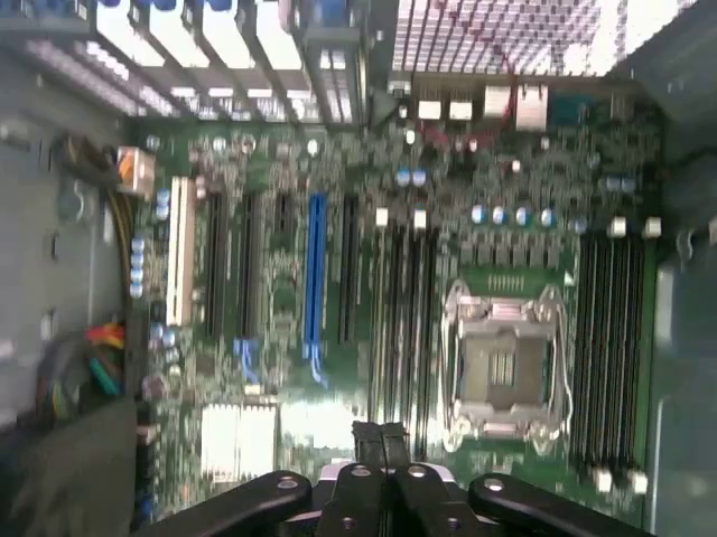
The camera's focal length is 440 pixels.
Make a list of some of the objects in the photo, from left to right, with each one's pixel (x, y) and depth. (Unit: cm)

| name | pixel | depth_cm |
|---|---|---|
| multicolored wire bundle | [77, 361] | 22.2 |
| white expansion slot | [183, 199] | 25.9 |
| black memory slot | [215, 252] | 26.6 |
| blue expansion slot | [245, 350] | 25.8 |
| black memory slot | [249, 260] | 27.0 |
| blue expansion slot | [316, 246] | 26.7 |
| black memory slot | [346, 303] | 27.0 |
| black memory slot | [378, 375] | 27.0 |
| black memory slot | [393, 290] | 26.9 |
| black memory slot | [412, 311] | 26.9 |
| black memory slot | [428, 281] | 26.8 |
| green motherboard | [490, 298] | 26.8 |
| metal CPU socket | [508, 374] | 26.6 |
| black memory slot | [578, 449] | 26.5 |
| black memory slot | [604, 288] | 26.4 |
| black memory slot | [620, 266] | 26.4 |
| black memory slot | [638, 251] | 26.3 |

